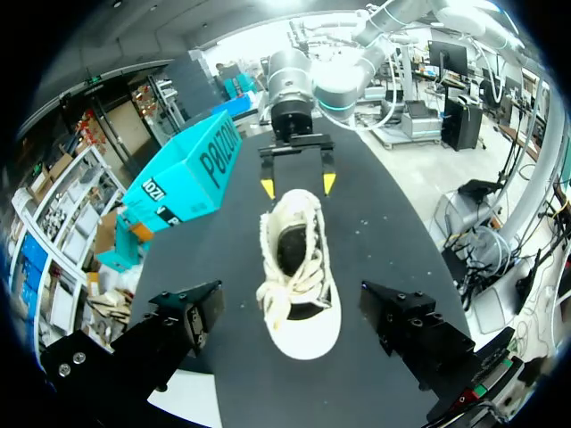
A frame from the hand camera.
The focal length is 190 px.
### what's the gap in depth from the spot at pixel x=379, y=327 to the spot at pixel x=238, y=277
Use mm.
228

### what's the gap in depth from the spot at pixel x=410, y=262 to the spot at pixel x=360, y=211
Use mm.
86

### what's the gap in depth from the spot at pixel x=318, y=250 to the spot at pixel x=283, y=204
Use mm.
114

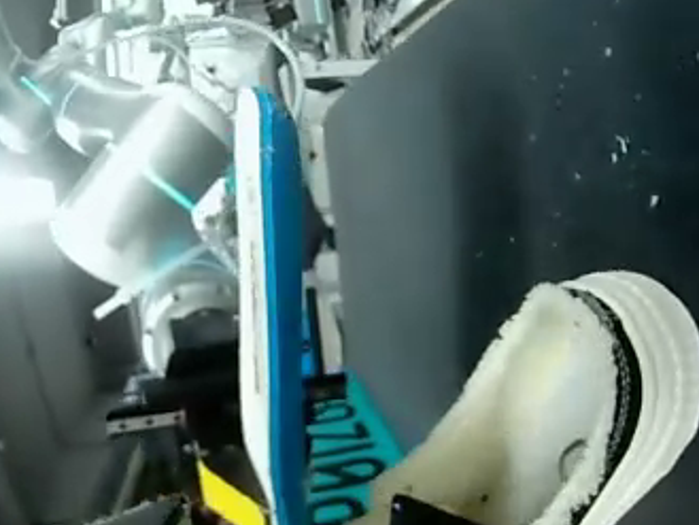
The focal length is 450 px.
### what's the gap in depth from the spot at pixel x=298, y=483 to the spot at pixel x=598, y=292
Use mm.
24

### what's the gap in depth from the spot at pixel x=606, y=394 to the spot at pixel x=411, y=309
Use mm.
300

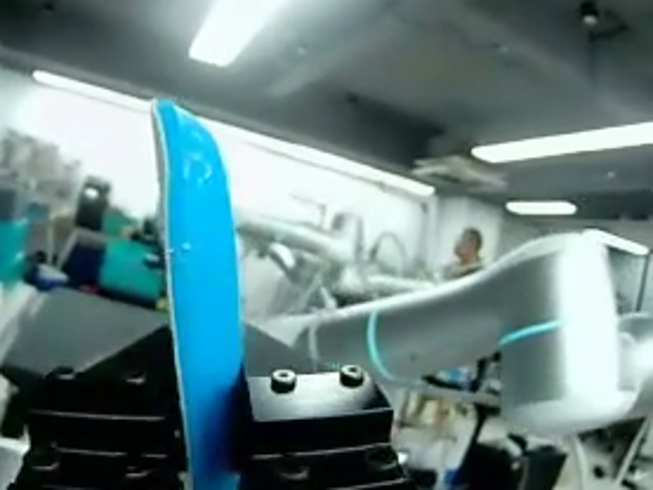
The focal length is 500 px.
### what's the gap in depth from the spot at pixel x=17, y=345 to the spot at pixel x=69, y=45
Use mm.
3798

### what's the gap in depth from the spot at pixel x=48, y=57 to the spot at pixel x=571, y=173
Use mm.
1001

